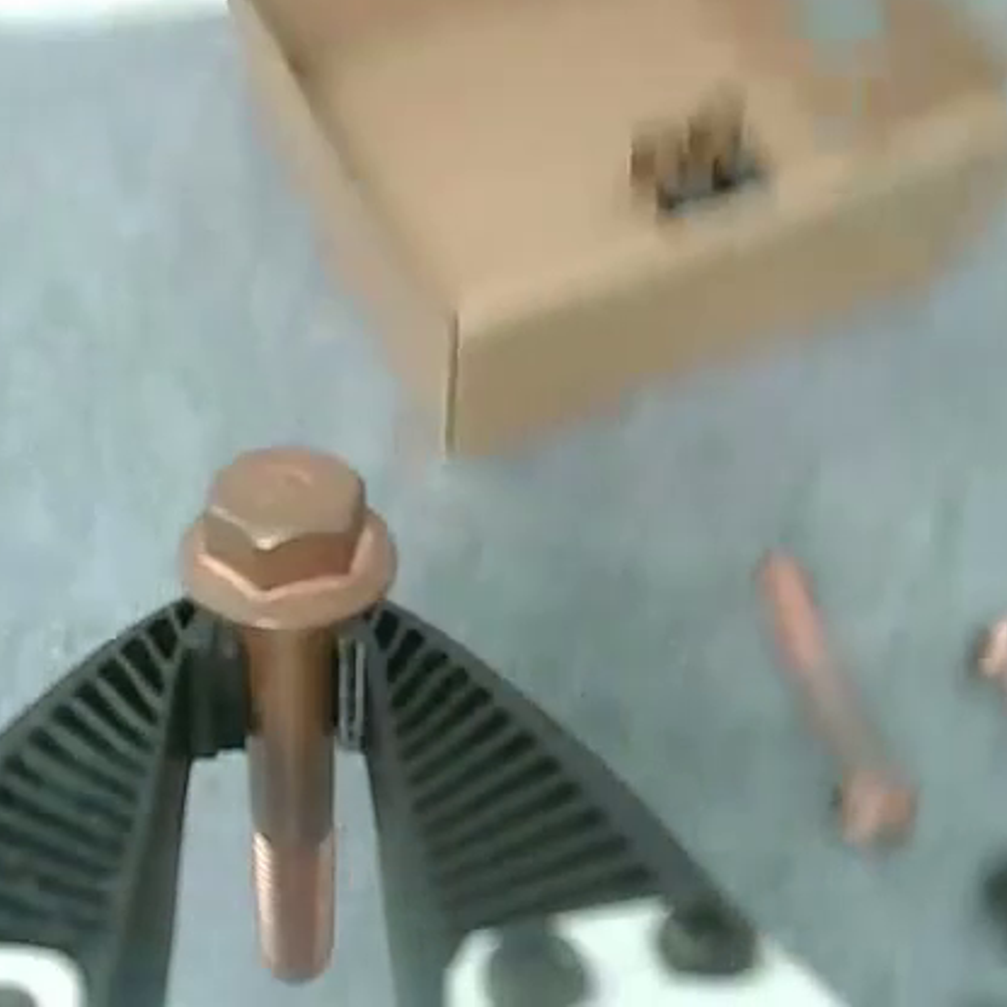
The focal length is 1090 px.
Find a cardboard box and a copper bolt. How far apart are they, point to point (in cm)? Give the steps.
Cardboard box: pixel (470, 32), depth ≈ 43.3 cm
Copper bolt: pixel (872, 800), depth ≈ 26.8 cm
Gap in the image plane ≈ 26.0 cm
Depth gap = 43.3 - 26.8 = 16.5 cm
Distance = √(gap in the image plane² + depth gap²) = √(26.0² + 16.5²) = 30.8 cm
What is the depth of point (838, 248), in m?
0.316
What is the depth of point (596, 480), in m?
0.330
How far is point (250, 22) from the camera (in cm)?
36.1
